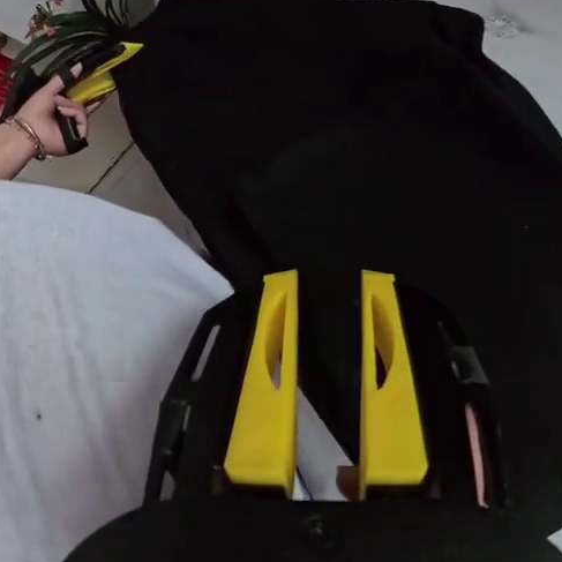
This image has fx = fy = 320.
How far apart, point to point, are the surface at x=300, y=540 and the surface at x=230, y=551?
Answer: 1.2 cm
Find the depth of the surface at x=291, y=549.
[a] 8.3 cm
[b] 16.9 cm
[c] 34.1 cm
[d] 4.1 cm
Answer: [d] 4.1 cm
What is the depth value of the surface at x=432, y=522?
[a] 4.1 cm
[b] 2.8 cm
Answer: [a] 4.1 cm
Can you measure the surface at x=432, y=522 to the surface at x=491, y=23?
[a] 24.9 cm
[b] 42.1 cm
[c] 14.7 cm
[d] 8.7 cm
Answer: [b] 42.1 cm
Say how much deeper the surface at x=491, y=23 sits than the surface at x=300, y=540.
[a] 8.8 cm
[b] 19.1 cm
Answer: [b] 19.1 cm
